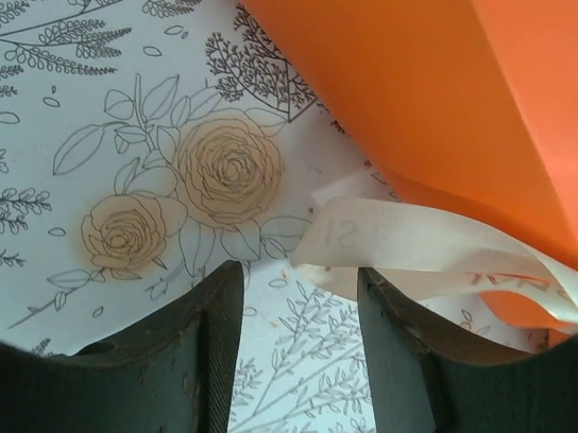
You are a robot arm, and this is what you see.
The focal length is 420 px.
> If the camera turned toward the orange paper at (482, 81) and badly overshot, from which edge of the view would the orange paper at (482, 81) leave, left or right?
Left
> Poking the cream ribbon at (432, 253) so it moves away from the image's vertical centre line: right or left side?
Left
